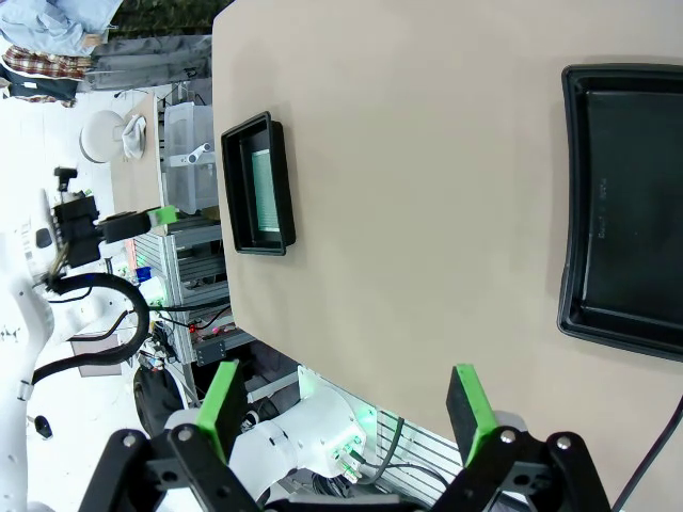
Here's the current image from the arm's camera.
How far back from the lens is the surface at (404, 444)? -> 64.6 cm
From the camera, how far is the surface at (158, 57)? -> 196.4 cm
Work out how far the surface at (70, 20) is from the camera's viewpoint. -> 112.5 cm
Can you tell how far the surface at (600, 468) is from the camera? -> 25.3 cm
Tell me how far into the scene the surface at (508, 206) sits, measured from the camera. -> 29.0 cm
Estimate the real-world distance between the surface at (404, 444) and the surface at (375, 202). -> 47.6 cm
